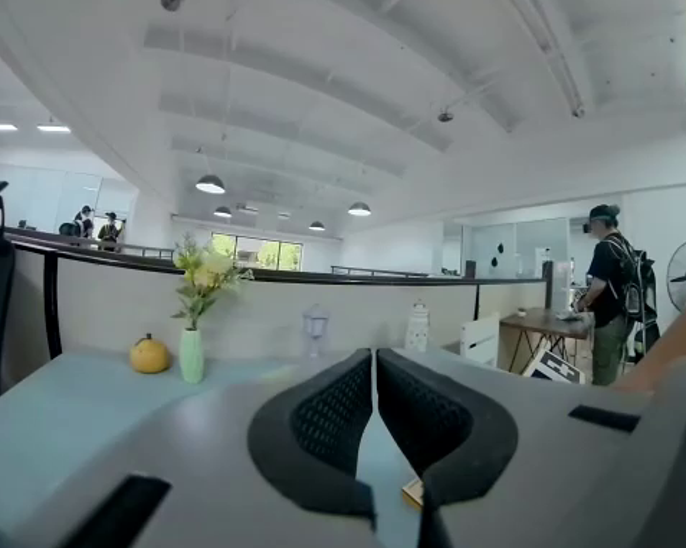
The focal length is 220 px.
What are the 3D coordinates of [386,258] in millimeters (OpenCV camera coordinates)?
(1079, -389, 5359)

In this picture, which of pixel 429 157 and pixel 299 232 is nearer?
pixel 429 157

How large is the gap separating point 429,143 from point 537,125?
196.2cm

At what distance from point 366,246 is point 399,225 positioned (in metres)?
1.051

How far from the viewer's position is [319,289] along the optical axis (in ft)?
2.324

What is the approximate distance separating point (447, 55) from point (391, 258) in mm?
4320

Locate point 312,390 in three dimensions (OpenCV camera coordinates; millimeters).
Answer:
(-12, 43, 77)

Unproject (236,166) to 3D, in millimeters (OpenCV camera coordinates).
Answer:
(-2577, -2464, 4547)

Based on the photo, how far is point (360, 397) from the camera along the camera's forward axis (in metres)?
0.096

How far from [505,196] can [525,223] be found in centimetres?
156.7

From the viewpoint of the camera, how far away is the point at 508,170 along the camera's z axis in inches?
107.76

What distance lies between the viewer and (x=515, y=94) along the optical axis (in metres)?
1.842

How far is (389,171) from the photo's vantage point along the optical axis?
4592mm

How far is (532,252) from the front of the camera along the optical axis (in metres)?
3.590

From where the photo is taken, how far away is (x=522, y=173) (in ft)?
8.325

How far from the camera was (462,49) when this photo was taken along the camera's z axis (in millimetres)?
1479

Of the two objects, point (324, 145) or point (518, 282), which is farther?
point (324, 145)

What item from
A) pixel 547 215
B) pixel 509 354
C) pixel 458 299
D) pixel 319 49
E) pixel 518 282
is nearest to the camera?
pixel 458 299

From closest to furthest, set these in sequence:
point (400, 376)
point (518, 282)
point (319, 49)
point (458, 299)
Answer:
point (400, 376)
point (458, 299)
point (518, 282)
point (319, 49)

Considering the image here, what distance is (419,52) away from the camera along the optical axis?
1562 mm

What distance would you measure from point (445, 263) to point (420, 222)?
1.139 metres

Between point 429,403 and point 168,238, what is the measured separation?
6086 millimetres

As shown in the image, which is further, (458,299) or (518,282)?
(518,282)
